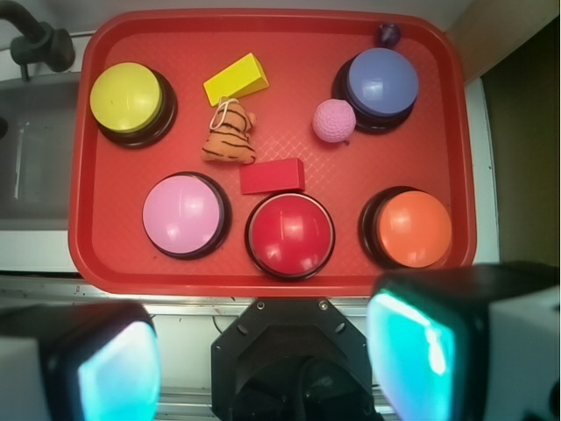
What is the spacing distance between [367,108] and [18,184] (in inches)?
15.06

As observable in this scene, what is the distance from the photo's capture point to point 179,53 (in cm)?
31.1

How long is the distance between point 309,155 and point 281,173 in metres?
0.042

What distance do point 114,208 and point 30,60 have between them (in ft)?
0.624

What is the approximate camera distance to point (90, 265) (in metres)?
0.281

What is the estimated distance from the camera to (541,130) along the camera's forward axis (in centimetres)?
25.0

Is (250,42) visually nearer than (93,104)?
No

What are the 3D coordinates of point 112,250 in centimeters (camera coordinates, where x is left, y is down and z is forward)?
(15.8, 3.7, 29.2)

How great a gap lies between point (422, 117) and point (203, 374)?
355mm

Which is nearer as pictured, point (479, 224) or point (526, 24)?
point (526, 24)

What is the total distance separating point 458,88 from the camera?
0.982 feet

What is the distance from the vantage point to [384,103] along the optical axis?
0.903 ft

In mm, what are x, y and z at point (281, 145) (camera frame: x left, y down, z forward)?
(-16, -72, 301)

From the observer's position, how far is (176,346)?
0.942 feet

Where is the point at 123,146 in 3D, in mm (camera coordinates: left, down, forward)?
(151, -71, 299)

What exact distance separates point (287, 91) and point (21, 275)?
1.149 feet

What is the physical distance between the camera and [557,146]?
0.761 feet

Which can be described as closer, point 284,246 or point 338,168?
point 284,246

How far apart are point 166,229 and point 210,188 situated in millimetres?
55

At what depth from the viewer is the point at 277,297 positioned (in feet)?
0.914

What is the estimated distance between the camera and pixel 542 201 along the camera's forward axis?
0.829 feet
